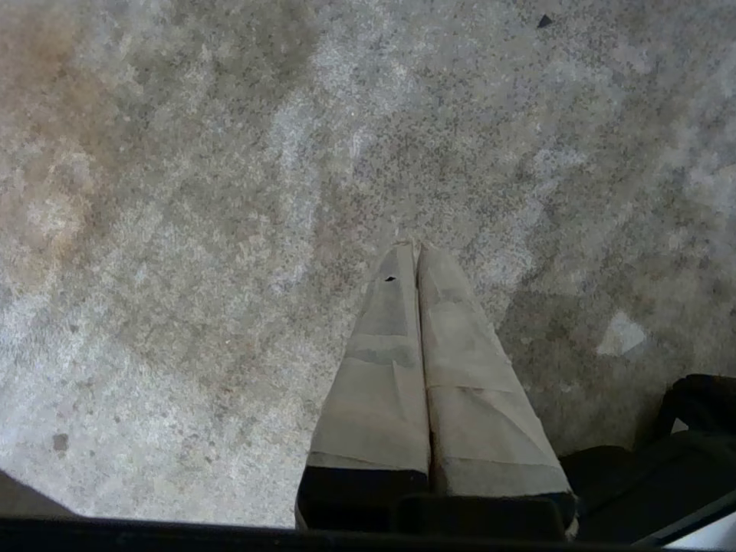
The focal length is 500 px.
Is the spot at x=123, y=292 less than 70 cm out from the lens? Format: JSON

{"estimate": true}

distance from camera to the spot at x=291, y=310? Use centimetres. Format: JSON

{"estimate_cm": 52.2}

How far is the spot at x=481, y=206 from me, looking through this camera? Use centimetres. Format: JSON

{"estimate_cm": 50.2}

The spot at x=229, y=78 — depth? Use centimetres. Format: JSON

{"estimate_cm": 48.7}

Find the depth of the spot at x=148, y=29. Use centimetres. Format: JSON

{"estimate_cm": 48.2}

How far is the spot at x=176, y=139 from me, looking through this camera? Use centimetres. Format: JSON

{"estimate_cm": 49.7}

